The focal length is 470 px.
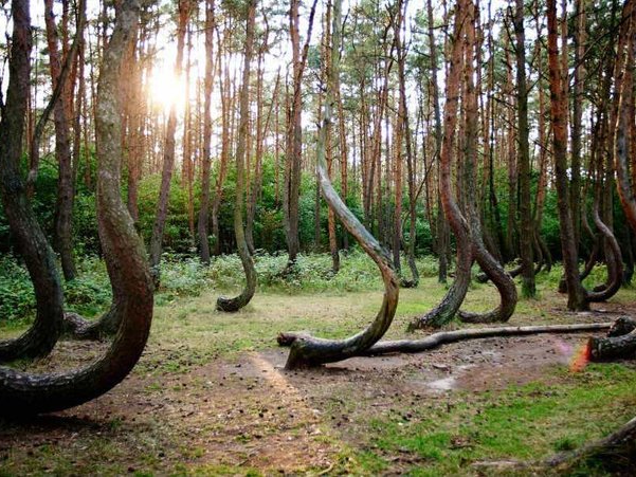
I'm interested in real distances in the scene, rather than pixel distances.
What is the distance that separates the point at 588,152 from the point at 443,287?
1601cm

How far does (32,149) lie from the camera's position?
7.47m

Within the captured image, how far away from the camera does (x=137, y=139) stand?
2427 cm

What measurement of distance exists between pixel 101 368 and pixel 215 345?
396 centimetres

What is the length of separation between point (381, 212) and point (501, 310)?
56.7 feet

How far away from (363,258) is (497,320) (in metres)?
15.1

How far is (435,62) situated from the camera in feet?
55.2

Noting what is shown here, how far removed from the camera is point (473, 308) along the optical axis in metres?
12.3

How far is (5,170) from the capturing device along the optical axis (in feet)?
22.1

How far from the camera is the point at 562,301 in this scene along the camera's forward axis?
43.4 feet

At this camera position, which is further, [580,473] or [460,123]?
[460,123]

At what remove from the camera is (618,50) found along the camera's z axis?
8691 mm

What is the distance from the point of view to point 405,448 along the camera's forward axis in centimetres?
411

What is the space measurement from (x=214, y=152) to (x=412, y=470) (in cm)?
4381

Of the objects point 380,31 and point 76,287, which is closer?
point 76,287

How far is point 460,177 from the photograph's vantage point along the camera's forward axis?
50.4 feet

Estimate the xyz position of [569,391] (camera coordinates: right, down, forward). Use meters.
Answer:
(3.04, 1.85, 5.46)

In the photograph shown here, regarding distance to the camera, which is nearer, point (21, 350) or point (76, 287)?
point (21, 350)

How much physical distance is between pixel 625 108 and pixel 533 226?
13.6 metres

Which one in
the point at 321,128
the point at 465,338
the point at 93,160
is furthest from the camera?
the point at 93,160

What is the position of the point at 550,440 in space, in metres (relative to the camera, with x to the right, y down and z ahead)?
(2.07, 1.80, 4.04)

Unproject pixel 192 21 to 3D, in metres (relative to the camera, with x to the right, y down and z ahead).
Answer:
(-5.42, -9.41, 20.71)

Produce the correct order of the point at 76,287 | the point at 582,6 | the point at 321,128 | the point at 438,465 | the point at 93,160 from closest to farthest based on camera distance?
the point at 438,465, the point at 321,128, the point at 76,287, the point at 582,6, the point at 93,160
